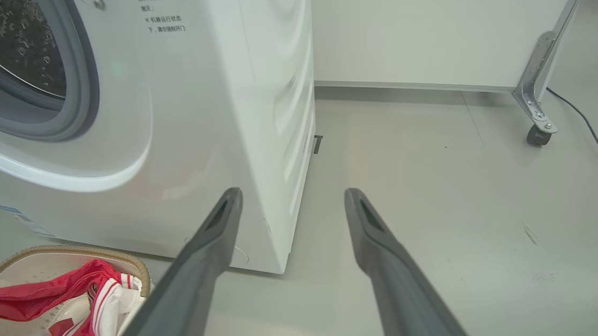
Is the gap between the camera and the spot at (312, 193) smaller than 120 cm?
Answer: yes
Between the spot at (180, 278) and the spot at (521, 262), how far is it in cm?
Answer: about 65.0 cm
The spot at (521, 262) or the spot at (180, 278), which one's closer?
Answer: the spot at (180, 278)
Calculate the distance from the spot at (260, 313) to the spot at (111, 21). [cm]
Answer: about 46.1 cm
